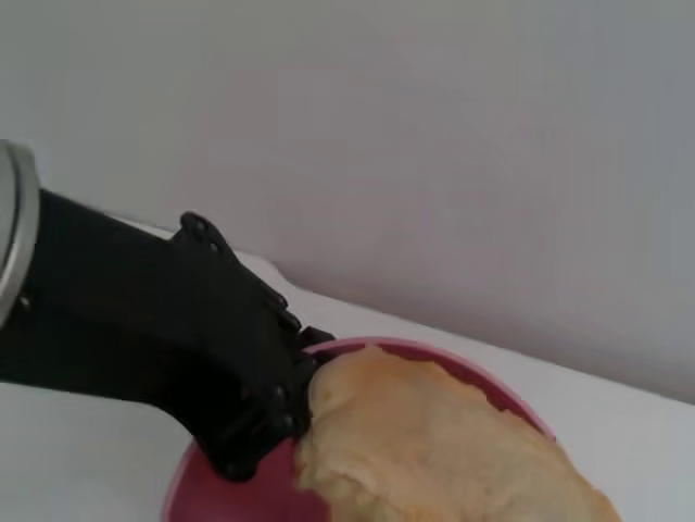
**Question:** If you measured from the camera, would pixel x=340, y=187 or pixel x=592, y=107 be closer?
**Answer:** pixel x=592, y=107

**Question:** From where the camera sits, does pixel x=620, y=417 lie nearer than pixel x=391, y=314? (yes/no)
**Answer:** yes

**Question:** How far does the camera sit from pixel x=586, y=183? Use cm. Number only.
**Answer:** 42.1

**Question:** I'm wondering how far pixel x=391, y=314 is from pixel x=586, y=183. Use cm. Number only.
**Answer:** 20.3

**Question:** What's the depth of pixel x=161, y=158 in this frame? Use cm. Number only.
**Answer:** 53.4

**Question:** depth from camera for pixel x=548, y=373
Use cm. Number only.
**Answer:** 49.5

**Question:** How far off is pixel x=161, y=158 from pixel x=620, y=417? Use cm. Number only.
**Answer:** 40.1

